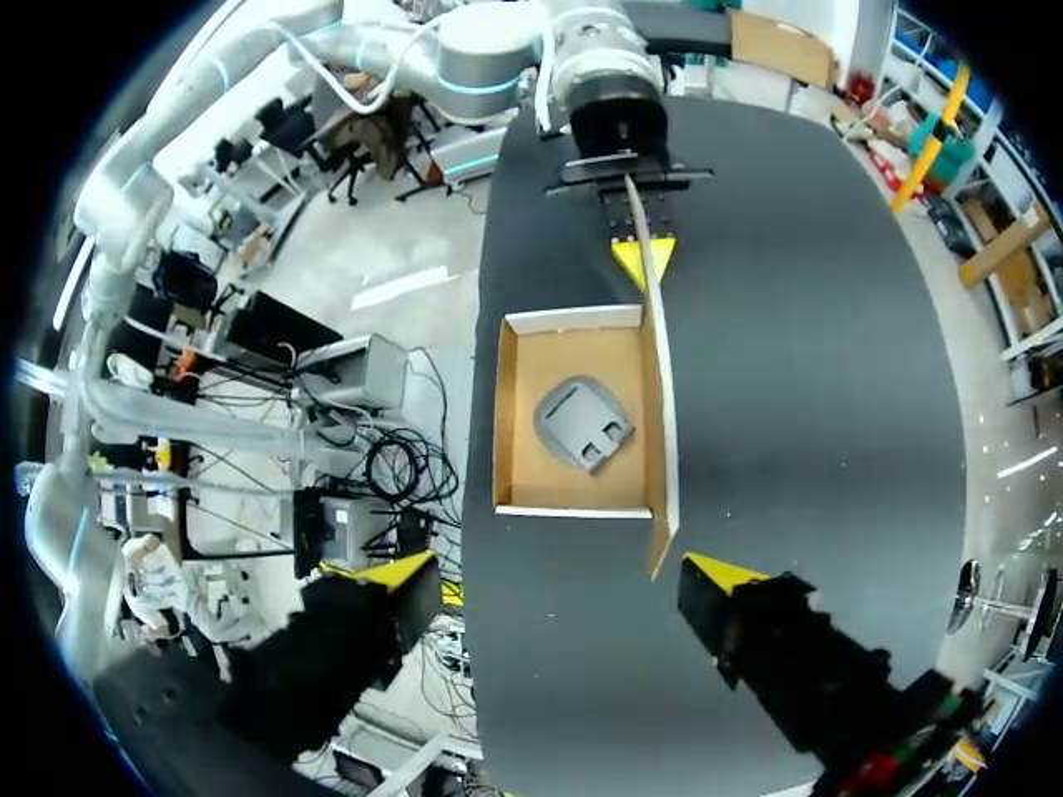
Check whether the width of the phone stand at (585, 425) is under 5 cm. No.
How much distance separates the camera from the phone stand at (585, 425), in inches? Around 13.1 in.
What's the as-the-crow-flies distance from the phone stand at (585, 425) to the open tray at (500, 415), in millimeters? Around 84 mm.
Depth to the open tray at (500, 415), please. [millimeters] Around 344 mm.
